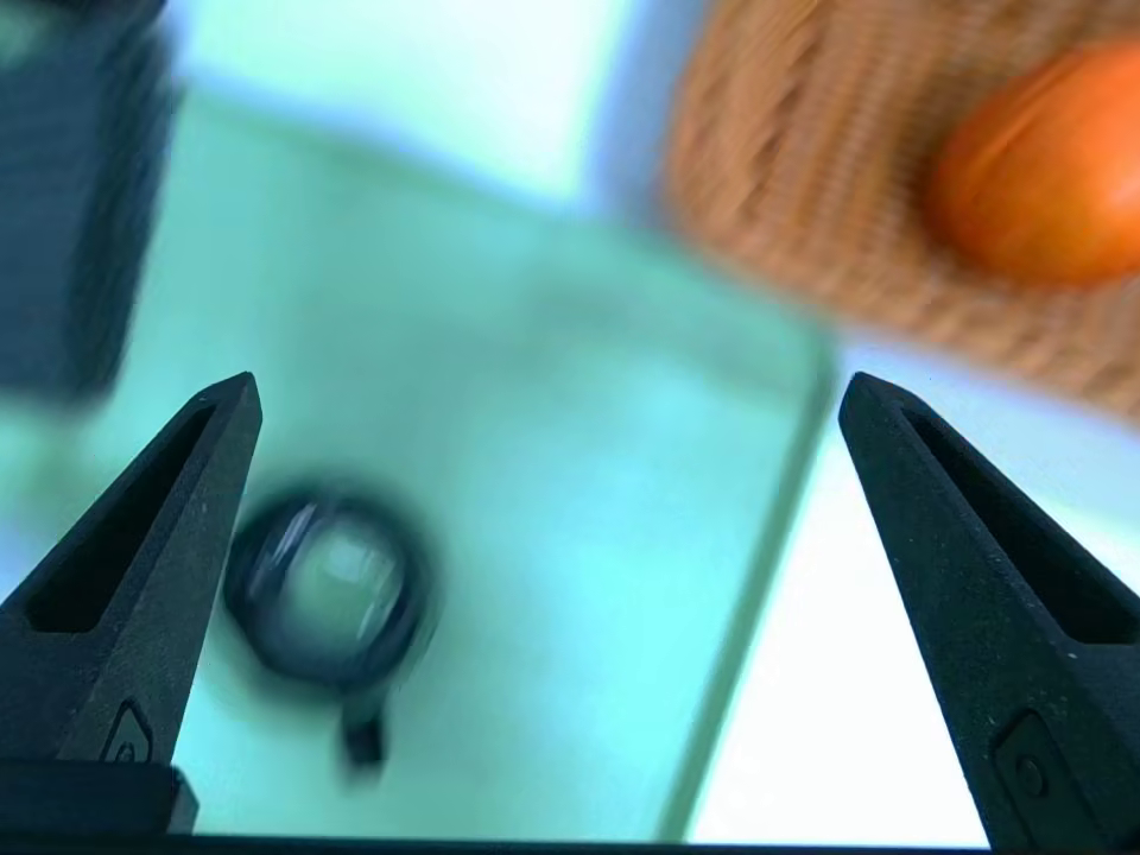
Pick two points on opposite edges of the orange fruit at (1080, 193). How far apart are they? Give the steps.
Physical span ≈ 6.8 cm
Edges: (1073, 52), (1085, 286)
Apparent span = √((1085 - 1073)² + (286 - 52)²) = 234 px
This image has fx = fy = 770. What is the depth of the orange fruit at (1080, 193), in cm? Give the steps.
Distance = focal length · physical span / apparent span = 770 · 6.8 / 234 = 22.4 cm
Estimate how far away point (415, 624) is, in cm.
28.0
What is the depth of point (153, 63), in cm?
29.0
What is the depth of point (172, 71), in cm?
30.9
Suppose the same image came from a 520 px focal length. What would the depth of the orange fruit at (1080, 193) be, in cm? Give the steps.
Distance = focal length · physical span / apparent span = 520 · 6.8 / 234 = 15.1 cm
